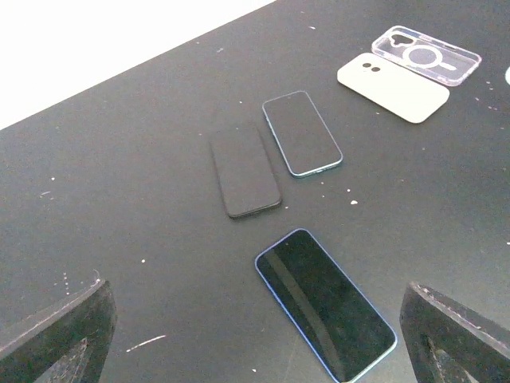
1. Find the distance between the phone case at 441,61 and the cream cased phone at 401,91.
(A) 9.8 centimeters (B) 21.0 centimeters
(A)
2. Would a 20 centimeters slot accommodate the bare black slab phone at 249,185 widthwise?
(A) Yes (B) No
(A)
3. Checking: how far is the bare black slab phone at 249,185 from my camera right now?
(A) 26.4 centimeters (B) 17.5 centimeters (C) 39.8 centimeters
(C)
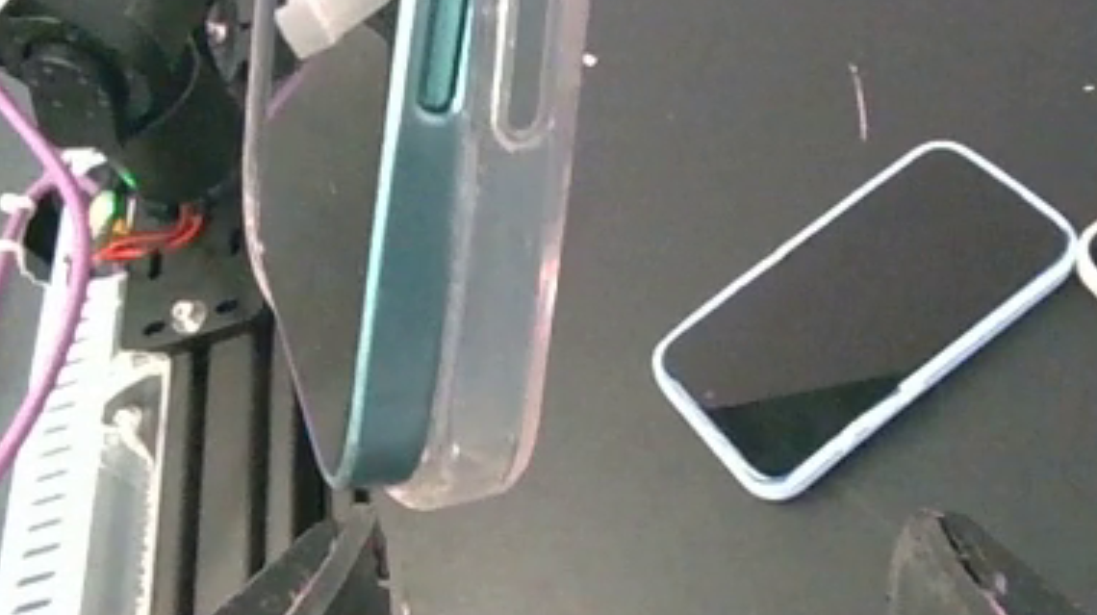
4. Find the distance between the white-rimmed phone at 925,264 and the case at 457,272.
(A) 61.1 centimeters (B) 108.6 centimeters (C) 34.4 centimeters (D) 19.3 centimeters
(C)
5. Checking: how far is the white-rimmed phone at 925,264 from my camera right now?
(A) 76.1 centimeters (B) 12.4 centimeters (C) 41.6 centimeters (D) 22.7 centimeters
(C)
